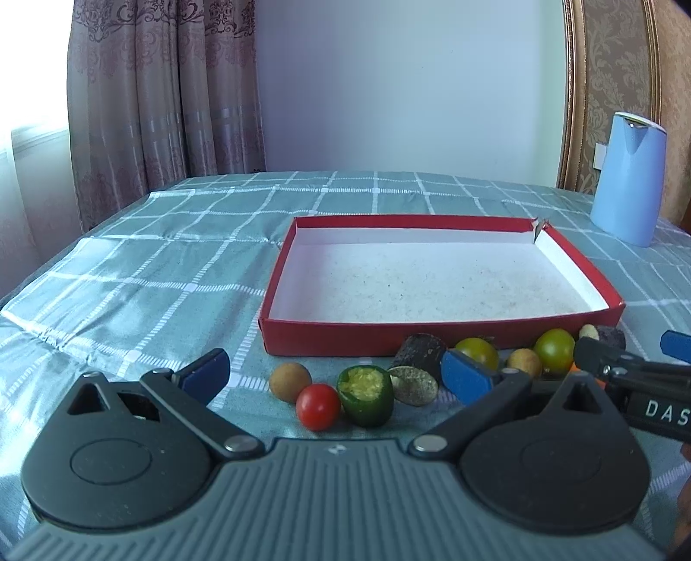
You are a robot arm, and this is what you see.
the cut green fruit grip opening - 2.9 cm
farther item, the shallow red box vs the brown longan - The shallow red box
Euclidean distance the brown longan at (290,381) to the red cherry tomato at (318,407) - 2.8 cm
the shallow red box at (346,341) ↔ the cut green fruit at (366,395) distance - 5.5 cm
